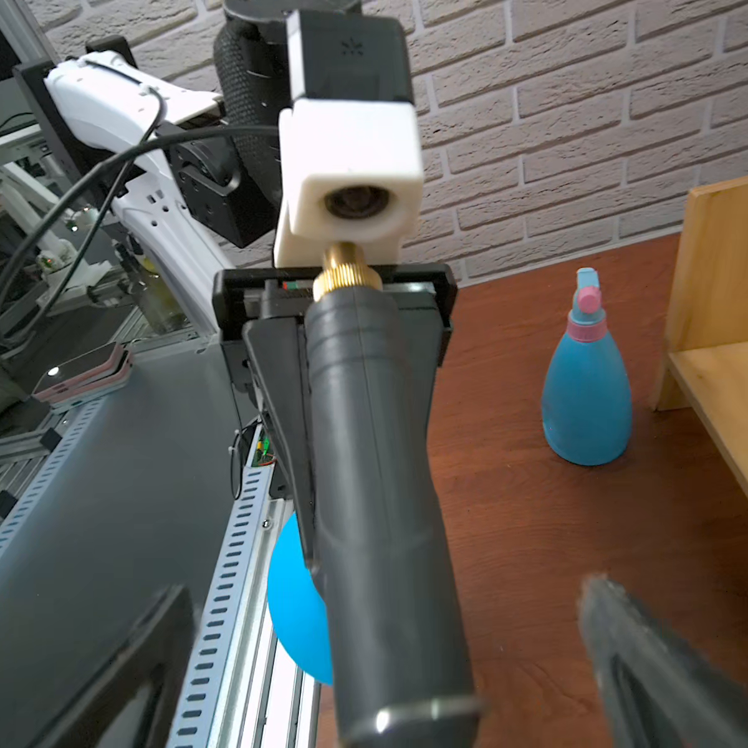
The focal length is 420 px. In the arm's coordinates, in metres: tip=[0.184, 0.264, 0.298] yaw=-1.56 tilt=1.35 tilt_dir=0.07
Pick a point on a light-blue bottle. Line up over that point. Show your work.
Light-blue bottle: pixel (584, 396)
Going straight down, the gripper lands: below the picture
Error right in the picture ≈ 0.126 m
Error up in the picture ≈ 0.240 m
Picture right, in the arm's axes = (cos(yaw), sin(yaw)) = (cos(-1.56), sin(-1.56)) = (0.011, -1.000)
Picture up, in the arm's axes = (-sin(yaw), cos(yaw)) = (1.000, 0.011)
Move = error right · picture right + error up · picture up = 0.126 · (0.011, -1.000) + 0.240 · (1.000, 0.011) = (0.241, -0.123) m
Goal = tip + move = (0.184, 0.264) + (0.241, -0.123) = (0.425, 0.141) m
Distance to move = √(0.241² + (-0.123)²) = 0.271 m
Lined up before the move (within 0.02 m)? 0.271 ≥ 0.02, so no
